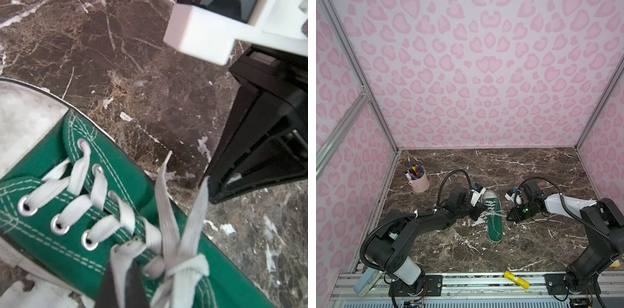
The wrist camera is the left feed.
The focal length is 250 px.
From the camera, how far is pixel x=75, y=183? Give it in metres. 0.130
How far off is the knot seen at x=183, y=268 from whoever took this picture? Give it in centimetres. 12.4
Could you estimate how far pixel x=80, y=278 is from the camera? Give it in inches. 4.8
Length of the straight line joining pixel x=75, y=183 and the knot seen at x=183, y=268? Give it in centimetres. 6.5
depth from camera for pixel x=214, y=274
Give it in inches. 6.5
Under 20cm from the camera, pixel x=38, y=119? Yes
